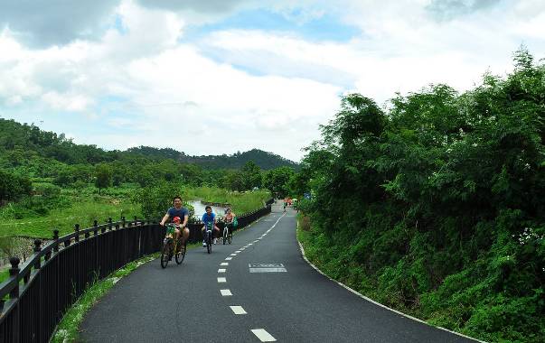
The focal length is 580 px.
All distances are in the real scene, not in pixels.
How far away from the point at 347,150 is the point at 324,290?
15.1ft

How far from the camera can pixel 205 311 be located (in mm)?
9078

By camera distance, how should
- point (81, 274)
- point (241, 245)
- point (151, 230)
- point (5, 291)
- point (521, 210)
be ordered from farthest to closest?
1. point (241, 245)
2. point (151, 230)
3. point (81, 274)
4. point (521, 210)
5. point (5, 291)

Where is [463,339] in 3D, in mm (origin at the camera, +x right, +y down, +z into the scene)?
(2377, 2101, 7230)

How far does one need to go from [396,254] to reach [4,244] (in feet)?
166

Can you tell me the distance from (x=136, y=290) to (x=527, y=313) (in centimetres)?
724

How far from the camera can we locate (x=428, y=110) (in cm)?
1284

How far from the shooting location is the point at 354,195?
15258 mm

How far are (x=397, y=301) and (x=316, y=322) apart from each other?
92.5 inches

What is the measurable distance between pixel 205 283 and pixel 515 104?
727 centimetres

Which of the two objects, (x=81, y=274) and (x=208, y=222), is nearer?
(x=81, y=274)

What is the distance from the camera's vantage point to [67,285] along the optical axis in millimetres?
8828

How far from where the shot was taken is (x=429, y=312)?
885cm

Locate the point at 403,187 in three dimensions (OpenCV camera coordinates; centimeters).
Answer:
(239, 29, 1060)

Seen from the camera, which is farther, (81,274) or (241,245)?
(241,245)

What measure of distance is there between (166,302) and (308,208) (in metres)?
7.22

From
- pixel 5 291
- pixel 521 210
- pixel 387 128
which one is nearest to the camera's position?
pixel 5 291

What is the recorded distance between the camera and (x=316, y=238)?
18.6 meters

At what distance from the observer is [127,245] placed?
16.9 metres

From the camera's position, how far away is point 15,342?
4871mm

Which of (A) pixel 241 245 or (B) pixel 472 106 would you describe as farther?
(A) pixel 241 245

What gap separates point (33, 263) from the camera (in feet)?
20.0

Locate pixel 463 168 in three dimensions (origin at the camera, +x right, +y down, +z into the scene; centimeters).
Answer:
(307, -5, 935)
